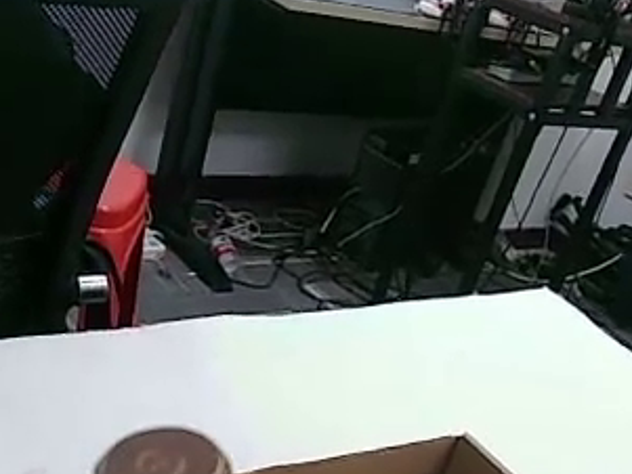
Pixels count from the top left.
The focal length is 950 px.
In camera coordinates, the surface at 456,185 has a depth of 2.71m.
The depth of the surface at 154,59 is 0.72m.
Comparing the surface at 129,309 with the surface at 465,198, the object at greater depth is the surface at 465,198.
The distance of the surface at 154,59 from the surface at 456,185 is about 2.05m.
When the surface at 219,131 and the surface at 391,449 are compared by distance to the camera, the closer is the surface at 391,449.
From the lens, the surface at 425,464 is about 0.46m away.
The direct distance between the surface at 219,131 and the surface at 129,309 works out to 1.03m.
